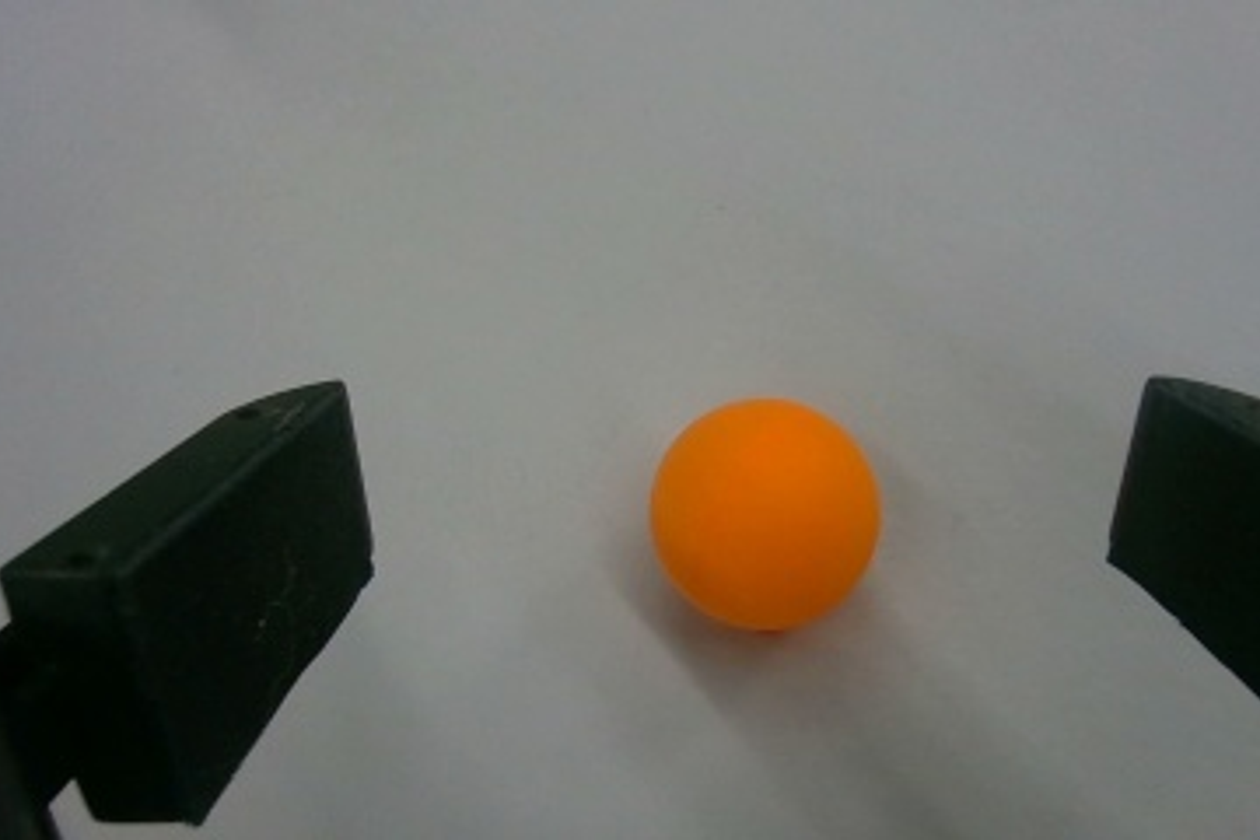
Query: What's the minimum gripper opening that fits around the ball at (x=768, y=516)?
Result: about 3.8 centimeters
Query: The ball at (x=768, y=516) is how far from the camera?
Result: about 12.2 centimeters
